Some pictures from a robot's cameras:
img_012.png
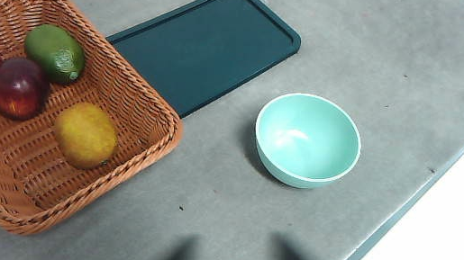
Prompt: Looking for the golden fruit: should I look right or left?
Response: left

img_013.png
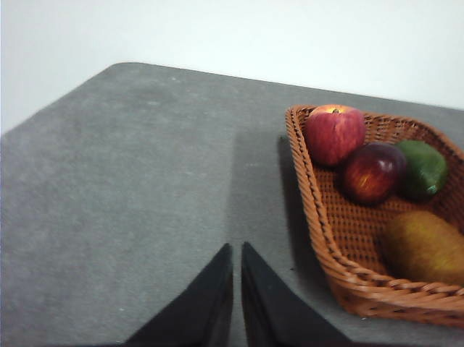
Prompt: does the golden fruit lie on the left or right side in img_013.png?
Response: right

